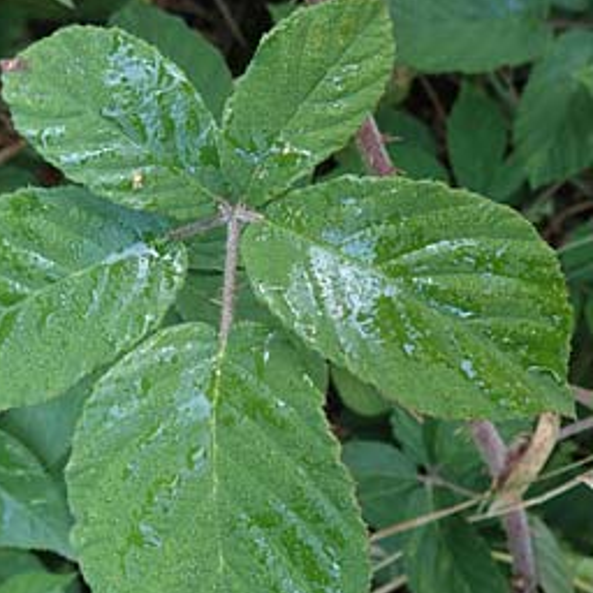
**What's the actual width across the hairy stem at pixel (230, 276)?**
2 millimeters.

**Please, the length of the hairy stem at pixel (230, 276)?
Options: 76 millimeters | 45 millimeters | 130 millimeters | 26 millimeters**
26 millimeters

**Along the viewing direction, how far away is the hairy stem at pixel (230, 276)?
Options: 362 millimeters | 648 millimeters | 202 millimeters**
362 millimeters

